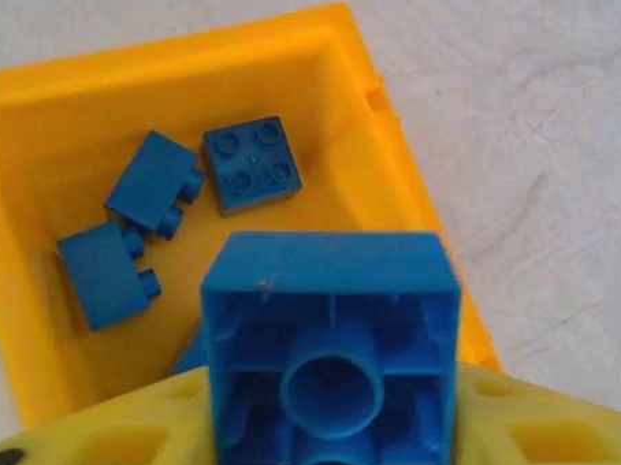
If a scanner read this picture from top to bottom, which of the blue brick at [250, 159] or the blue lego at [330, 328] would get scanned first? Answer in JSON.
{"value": "the blue brick"}
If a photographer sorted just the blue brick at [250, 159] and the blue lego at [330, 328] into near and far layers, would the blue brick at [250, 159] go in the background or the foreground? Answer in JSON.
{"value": "the background"}
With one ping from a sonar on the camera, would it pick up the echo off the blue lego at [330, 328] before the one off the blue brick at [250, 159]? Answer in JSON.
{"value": "yes"}
